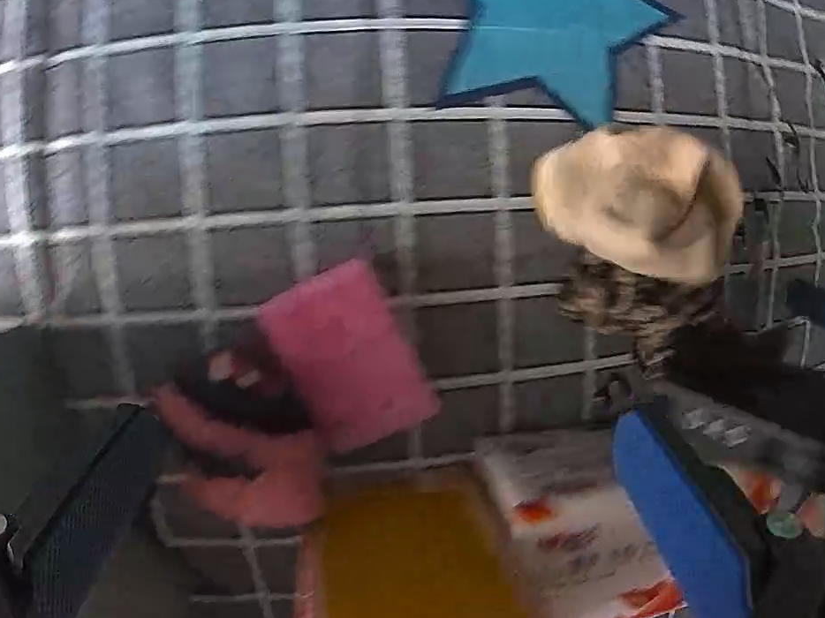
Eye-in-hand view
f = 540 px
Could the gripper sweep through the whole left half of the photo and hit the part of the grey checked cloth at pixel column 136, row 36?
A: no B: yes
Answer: B
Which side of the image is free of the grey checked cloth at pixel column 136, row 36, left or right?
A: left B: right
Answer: B
